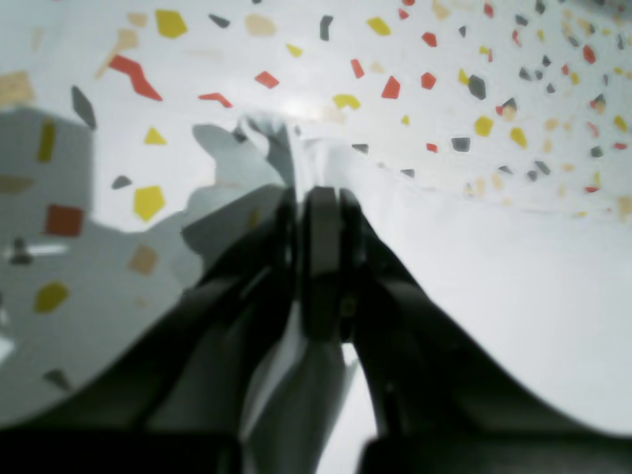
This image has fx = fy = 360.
Query: Does the point at 400,162 lie farther from the camera than the point at 133,196? Write 1 for yes and 0 for no.
Result: 1
Query: Between the point at 504,143 and the point at 195,224, what's the distance? Answer in a sentence.
Result: In the real scene, the point at 504,143 and the point at 195,224 are separated by 0.166 m, point to point.
Query: What depth does the camera see the point at 54,184 at? Answer in a sentence.
Result: Relative to the camera, the point at 54,184 sits at a depth of 0.115 m.
Query: closer to camera: the point at 195,224 or the point at 504,143? Answer in a sentence.
Result: Looking at the point at 195,224 and the point at 504,143, the camera sits closer to the point at 195,224.
Query: Any idea how far the point at 133,196 is from the point at 400,162? Answer in a sentence.
Result: In the real scene, the point at 133,196 and the point at 400,162 are separated by 0.112 m, point to point.
Query: What depth would a depth sensor at the camera report for the point at 478,54? Answer in a sentence.
Result: Along the camera's viewing axis, the point at 478,54 is 0.203 m out.
